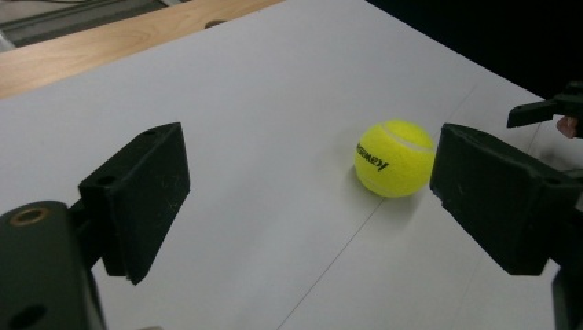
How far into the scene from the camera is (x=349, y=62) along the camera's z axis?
396 mm

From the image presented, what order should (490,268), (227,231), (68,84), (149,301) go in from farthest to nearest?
(68,84)
(490,268)
(227,231)
(149,301)

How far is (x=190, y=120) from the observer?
0.934 ft

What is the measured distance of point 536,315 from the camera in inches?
9.07

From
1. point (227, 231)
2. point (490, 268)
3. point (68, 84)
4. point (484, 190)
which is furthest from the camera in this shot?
point (68, 84)

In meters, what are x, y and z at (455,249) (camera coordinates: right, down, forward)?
(0.141, 0.073, 0.252)

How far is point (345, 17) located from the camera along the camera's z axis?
0.470 m

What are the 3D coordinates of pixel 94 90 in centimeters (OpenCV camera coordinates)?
(-19.0, -7.2, 28.6)

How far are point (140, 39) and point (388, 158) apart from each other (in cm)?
34.7

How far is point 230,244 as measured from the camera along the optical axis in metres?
0.219

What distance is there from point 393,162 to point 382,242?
0.067m

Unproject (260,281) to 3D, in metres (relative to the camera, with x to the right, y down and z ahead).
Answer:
(-0.020, 0.081, 0.206)

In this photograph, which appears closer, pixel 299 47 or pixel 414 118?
pixel 414 118

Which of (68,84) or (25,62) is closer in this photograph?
(68,84)

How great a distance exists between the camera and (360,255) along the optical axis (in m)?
0.232

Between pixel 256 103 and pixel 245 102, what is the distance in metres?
0.012

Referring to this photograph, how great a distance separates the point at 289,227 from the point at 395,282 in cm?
9.0

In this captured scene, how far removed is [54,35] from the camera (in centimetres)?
133.8

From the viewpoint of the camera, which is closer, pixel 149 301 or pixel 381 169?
pixel 149 301

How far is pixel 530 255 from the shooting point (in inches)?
2.67

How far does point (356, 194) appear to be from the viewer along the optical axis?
0.876 ft

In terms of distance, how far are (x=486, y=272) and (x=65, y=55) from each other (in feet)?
1.579

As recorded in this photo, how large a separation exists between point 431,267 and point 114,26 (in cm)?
45.8
